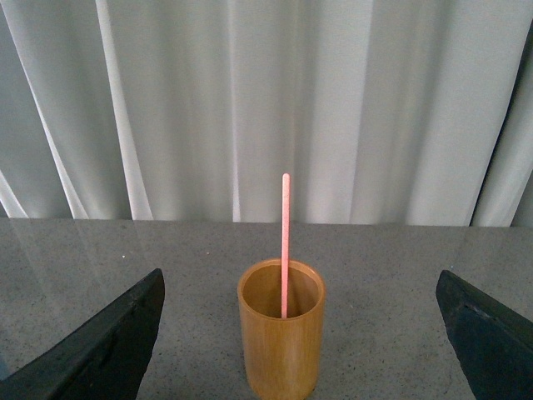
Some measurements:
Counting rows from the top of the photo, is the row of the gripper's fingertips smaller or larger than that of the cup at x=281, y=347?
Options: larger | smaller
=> smaller
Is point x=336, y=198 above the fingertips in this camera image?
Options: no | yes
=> yes
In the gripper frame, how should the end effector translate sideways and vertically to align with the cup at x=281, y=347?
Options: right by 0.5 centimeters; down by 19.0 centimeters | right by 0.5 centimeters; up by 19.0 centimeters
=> right by 0.5 centimeters; down by 19.0 centimeters
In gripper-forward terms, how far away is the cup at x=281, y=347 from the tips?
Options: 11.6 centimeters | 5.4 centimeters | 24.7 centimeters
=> 11.6 centimeters
